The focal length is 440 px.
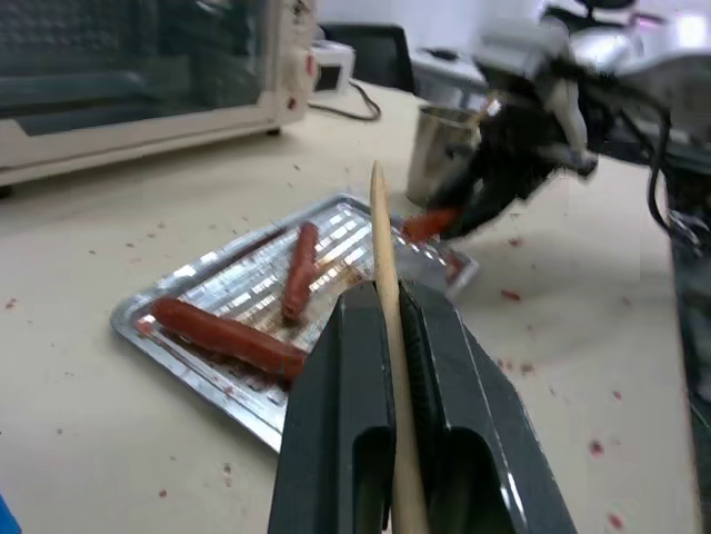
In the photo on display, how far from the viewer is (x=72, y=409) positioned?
18.9 centimetres

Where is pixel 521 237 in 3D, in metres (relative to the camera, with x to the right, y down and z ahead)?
(0.158, -0.030, 0.405)

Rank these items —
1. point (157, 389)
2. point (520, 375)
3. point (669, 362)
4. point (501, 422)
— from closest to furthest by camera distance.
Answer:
point (501, 422) < point (157, 389) < point (520, 375) < point (669, 362)

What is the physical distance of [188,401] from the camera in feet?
0.656

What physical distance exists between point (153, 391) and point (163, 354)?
19 millimetres

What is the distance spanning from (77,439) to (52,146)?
0.229m

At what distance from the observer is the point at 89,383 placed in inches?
7.89

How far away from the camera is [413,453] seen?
0.067 m

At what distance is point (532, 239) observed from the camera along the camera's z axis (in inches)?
15.94

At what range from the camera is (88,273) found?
0.264 metres

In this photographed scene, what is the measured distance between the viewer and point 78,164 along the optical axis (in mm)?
328

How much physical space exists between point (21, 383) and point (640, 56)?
0.409 metres

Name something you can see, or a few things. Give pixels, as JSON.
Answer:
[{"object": "skewer", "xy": [392, 333]}]

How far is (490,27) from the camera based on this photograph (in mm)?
248

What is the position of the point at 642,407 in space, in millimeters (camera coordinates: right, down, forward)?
(168, 79, 249)

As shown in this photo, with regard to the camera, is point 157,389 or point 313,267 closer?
point 157,389

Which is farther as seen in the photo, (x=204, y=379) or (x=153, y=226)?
(x=153, y=226)

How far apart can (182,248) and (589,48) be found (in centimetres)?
31.5
